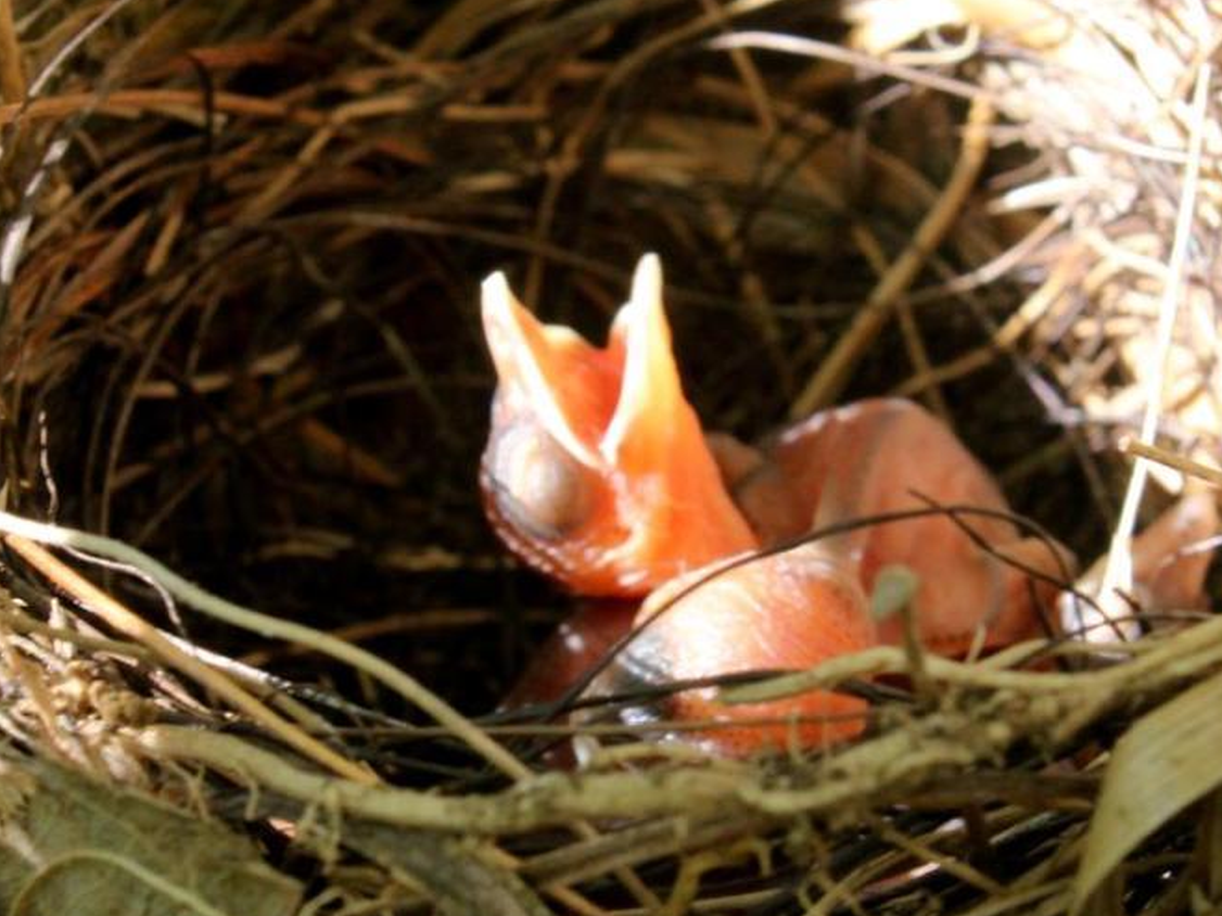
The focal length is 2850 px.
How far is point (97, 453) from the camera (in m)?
0.18
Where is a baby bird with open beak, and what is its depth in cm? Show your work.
Position in the image: (733, 529)
Edge pixels: (484, 449), (1037, 633)
Size in pixels = sqrt((1037 - 484)^2 + (633 - 449)^2) = 583 px
Real size: about 3.6 cm
Distance = focal length * real size / size in pixels = 2850 * 3.6 / 583 = 17.6 cm
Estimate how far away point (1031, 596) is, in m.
0.18
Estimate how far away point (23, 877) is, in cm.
13.7
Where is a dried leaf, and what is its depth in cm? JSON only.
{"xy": [1178, 763], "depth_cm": 12.9}
